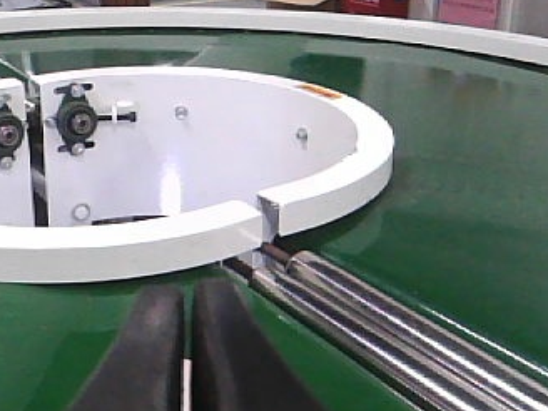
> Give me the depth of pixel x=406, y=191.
90.7 centimetres.
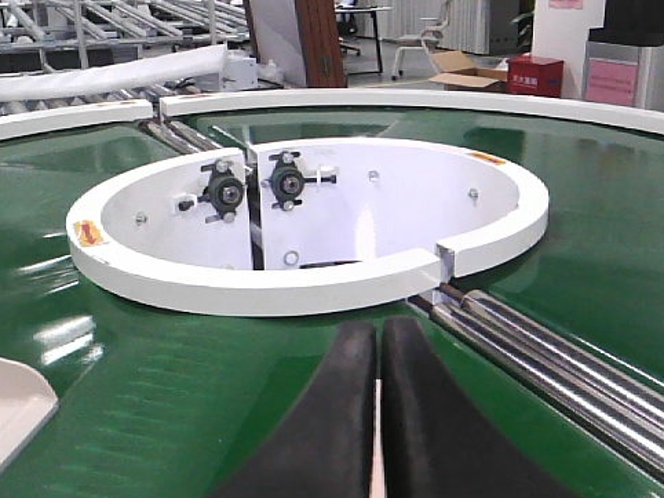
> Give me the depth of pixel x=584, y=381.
57.7 centimetres.
